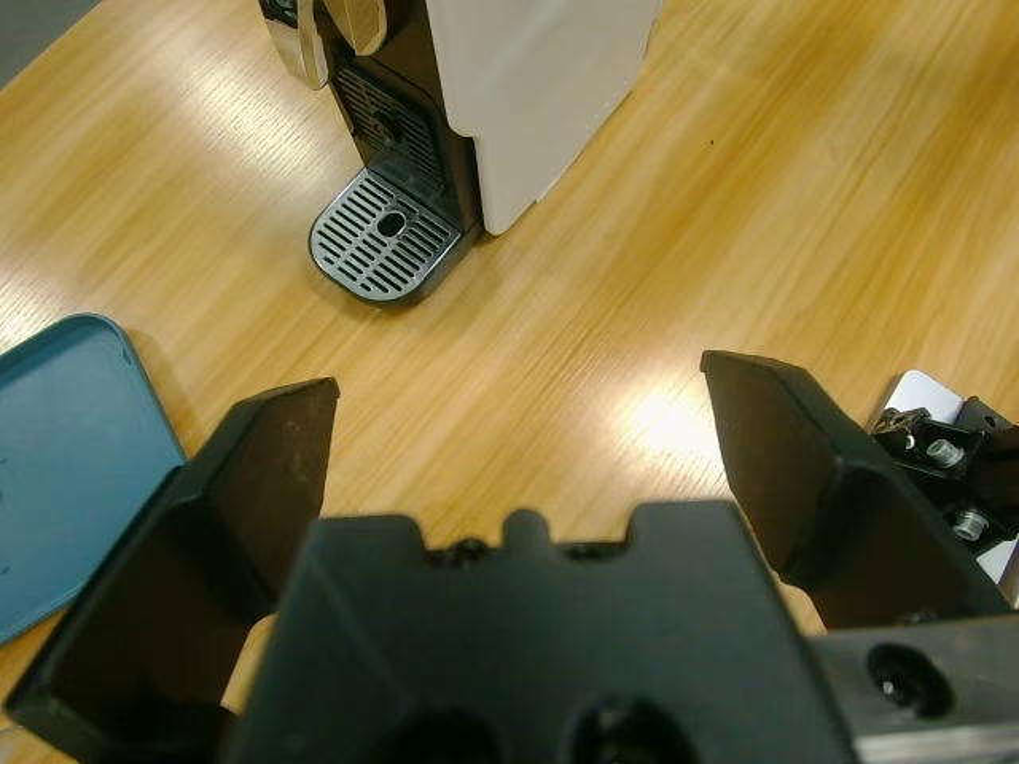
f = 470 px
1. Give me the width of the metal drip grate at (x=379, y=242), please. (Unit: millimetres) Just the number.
80
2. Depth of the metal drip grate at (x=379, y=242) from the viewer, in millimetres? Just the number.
306
